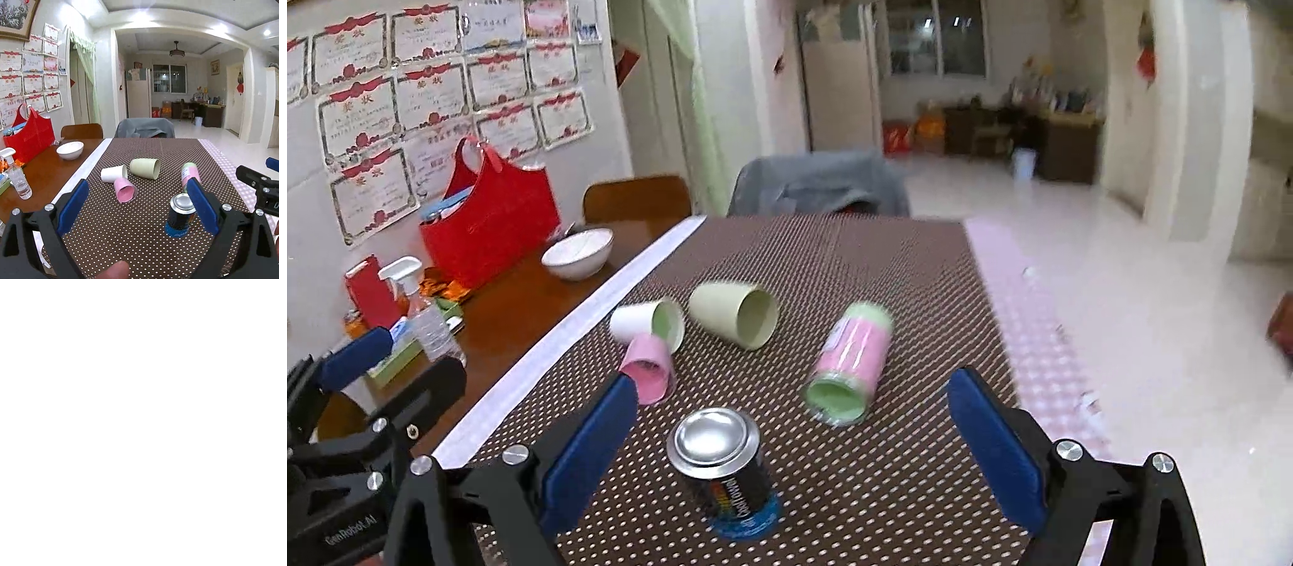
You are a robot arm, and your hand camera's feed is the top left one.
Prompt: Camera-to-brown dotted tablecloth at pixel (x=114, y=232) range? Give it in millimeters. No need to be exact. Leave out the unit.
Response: 280

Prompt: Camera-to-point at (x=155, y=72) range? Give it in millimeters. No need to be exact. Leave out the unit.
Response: 4627

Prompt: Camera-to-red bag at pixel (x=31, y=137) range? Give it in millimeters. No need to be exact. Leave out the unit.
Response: 663

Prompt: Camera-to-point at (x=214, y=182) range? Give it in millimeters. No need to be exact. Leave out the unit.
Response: 446

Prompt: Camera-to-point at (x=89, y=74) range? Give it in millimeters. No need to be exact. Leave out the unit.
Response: 1961

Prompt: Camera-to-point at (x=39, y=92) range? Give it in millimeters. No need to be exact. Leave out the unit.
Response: 914

